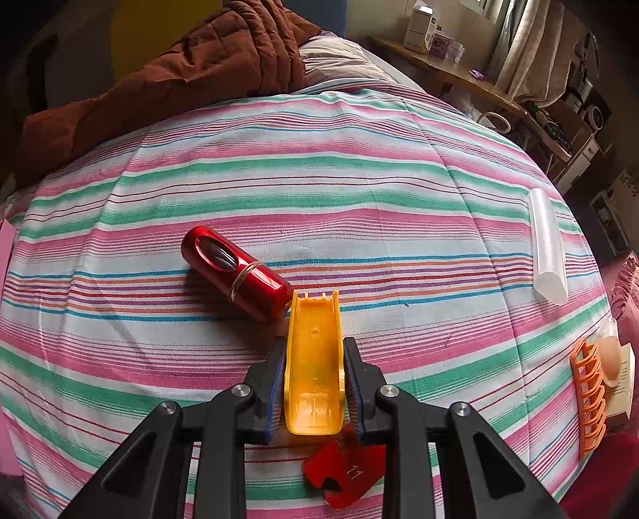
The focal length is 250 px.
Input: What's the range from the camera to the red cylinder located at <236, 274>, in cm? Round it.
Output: 12cm
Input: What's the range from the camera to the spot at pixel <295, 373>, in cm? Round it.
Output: 10cm
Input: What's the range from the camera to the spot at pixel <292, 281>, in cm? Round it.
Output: 14cm
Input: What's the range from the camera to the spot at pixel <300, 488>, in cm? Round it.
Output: 9cm
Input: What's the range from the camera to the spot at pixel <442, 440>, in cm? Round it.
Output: 6cm
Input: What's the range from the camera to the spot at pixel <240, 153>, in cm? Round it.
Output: 19cm
